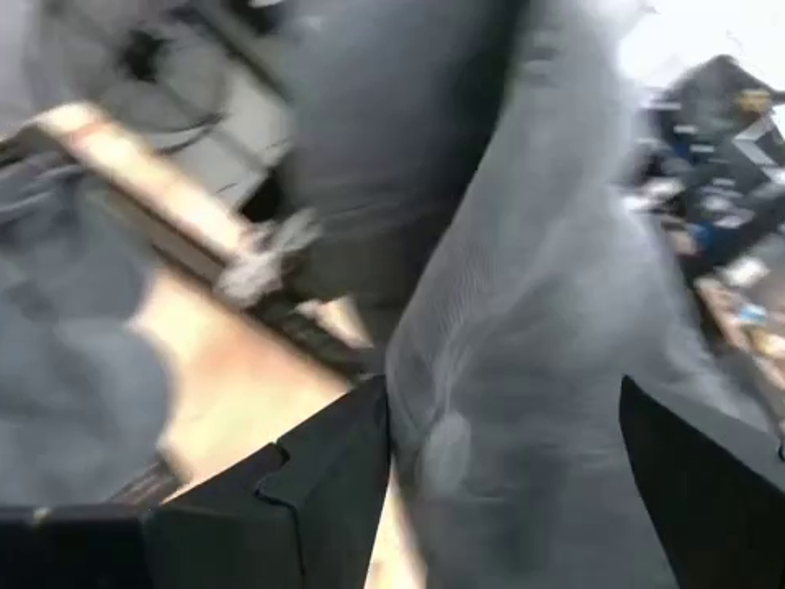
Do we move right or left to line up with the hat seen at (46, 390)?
left
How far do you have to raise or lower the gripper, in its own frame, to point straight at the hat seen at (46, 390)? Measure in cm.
10.4cm down
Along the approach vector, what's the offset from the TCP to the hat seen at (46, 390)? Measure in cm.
approximately 18.1cm
